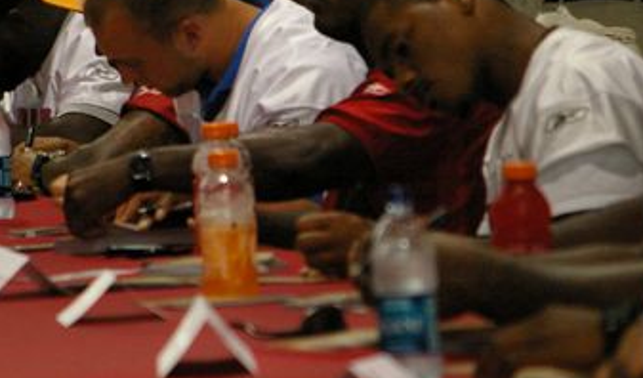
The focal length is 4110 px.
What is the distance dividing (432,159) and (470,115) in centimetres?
11

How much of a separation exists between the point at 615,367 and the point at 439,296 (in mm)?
621

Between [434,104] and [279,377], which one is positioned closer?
[279,377]

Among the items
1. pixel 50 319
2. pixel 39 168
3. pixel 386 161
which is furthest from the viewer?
pixel 39 168

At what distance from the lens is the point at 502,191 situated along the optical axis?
5221 millimetres

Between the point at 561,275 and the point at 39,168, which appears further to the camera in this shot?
the point at 39,168

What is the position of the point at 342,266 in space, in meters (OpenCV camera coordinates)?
(0.03, 0.10, 5.30)

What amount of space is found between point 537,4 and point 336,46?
2963 millimetres

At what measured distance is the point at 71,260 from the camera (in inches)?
238

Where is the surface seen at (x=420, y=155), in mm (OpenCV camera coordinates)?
(157, -53, 6495)

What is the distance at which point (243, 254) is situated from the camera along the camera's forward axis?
5.31m

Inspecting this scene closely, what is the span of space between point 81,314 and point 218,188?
0.44 m

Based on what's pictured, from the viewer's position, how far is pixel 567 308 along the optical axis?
4230 mm

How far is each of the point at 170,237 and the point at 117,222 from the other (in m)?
0.54

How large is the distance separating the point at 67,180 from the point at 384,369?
2547 mm

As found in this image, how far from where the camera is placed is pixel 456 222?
644 centimetres

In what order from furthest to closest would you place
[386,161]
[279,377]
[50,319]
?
[386,161]
[50,319]
[279,377]

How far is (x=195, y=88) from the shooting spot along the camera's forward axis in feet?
23.2

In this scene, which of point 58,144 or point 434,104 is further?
point 58,144

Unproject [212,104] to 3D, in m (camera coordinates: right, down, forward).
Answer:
(-0.19, -0.15, 7.05)

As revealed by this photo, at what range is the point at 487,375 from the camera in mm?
4044

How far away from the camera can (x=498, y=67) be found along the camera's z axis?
5739 mm

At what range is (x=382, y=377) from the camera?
3895mm
